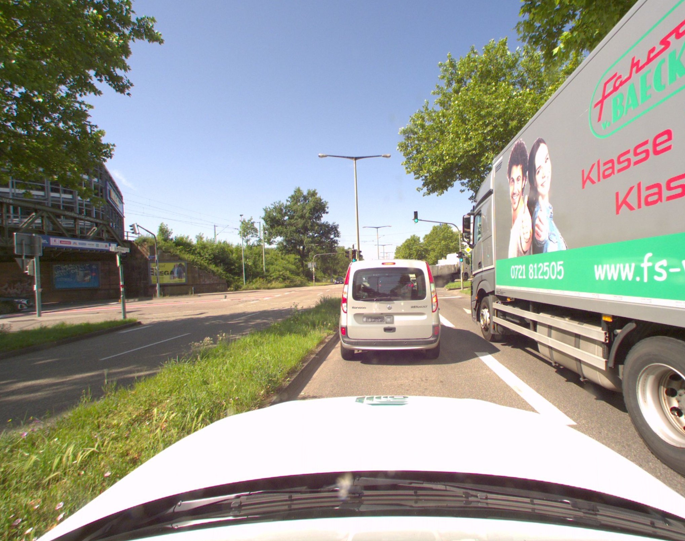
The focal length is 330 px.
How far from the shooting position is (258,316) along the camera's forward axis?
14.3 metres

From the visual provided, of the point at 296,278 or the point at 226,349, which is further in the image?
the point at 296,278

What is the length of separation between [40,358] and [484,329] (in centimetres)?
1040

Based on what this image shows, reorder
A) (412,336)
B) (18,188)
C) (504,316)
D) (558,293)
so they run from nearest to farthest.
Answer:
(558,293) → (412,336) → (504,316) → (18,188)

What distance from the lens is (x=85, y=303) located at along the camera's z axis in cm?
3151

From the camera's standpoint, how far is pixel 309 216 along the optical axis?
231 feet

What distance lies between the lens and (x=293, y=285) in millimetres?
53381

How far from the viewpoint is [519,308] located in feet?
17.3

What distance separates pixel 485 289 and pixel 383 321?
3.06m

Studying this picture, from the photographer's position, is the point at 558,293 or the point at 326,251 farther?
the point at 326,251

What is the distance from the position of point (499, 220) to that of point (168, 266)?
4273cm

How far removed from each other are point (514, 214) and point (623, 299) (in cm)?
273

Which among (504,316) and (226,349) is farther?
(504,316)

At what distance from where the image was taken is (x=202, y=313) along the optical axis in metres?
18.7

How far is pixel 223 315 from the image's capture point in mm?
16292

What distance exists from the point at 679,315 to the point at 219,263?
48.3 m

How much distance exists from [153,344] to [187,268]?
36562mm

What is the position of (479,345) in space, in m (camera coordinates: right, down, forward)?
(2.84, 1.52, 6.43)

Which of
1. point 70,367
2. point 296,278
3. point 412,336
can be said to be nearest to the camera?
point 412,336

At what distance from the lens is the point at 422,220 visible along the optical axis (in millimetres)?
24023

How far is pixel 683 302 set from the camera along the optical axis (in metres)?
2.05

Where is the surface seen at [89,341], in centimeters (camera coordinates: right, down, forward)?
(-765, 214, 1087)

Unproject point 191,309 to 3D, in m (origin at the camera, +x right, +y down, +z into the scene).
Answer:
(-9.12, 2.39, 21.11)
